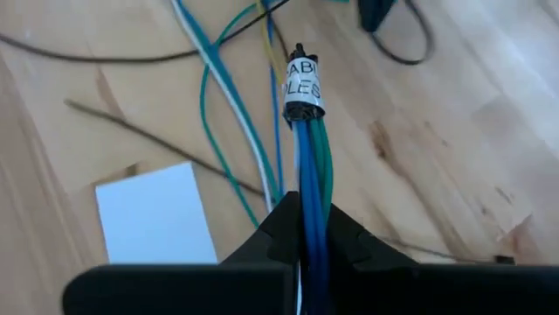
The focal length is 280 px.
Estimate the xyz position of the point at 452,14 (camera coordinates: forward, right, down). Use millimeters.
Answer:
(249, 155, -125)

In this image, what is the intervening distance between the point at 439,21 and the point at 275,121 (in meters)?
0.180

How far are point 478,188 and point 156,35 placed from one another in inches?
9.72

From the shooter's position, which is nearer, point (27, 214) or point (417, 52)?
point (27, 214)

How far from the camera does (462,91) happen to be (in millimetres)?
224

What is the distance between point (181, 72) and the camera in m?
0.184

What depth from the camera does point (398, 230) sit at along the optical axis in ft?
0.584

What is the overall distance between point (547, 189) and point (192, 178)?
25.5 centimetres

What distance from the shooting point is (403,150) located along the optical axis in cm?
19.7

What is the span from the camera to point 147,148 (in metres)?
0.165

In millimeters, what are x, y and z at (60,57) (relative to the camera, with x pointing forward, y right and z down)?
(171, -134, -60)

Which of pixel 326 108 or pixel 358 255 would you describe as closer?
pixel 358 255

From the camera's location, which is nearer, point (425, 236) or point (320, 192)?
point (320, 192)

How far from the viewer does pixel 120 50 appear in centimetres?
18.0

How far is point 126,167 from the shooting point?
159mm

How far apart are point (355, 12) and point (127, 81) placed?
180 millimetres

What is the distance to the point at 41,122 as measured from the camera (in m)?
0.158

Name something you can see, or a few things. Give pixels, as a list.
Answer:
- cables (307,143)
